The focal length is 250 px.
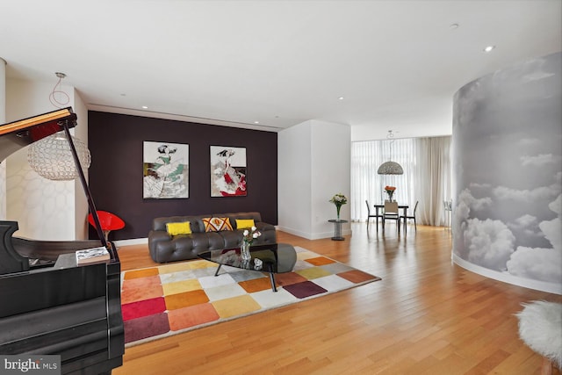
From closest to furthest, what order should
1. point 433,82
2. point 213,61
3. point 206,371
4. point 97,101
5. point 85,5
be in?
point 206,371
point 85,5
point 213,61
point 433,82
point 97,101

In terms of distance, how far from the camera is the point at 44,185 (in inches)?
152

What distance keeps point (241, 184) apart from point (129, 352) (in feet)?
16.7

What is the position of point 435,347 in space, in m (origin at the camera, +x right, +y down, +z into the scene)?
(1.31, 1.36, 2.12)

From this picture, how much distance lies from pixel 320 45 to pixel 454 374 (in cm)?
330

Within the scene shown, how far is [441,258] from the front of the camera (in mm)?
4637

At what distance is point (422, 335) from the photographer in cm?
229

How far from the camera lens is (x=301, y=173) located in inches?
260

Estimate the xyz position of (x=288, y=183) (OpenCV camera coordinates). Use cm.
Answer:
(21, -13, 716)

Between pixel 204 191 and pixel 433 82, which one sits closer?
pixel 433 82

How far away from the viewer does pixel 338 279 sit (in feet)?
11.8

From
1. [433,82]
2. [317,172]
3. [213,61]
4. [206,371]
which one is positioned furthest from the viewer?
[317,172]

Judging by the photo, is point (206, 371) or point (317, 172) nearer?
point (206, 371)

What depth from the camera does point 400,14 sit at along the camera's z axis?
91.7 inches

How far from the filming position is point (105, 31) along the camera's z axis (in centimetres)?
258

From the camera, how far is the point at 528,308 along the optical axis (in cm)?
176

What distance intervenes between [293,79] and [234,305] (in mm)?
3251

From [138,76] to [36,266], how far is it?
121 inches

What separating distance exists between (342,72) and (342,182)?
3.64m

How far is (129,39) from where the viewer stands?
8.96 feet

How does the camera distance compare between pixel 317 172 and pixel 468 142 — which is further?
pixel 317 172

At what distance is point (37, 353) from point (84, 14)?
2770 millimetres

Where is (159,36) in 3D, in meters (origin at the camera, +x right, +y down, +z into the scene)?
(-1.31, -1.63, 2.68)
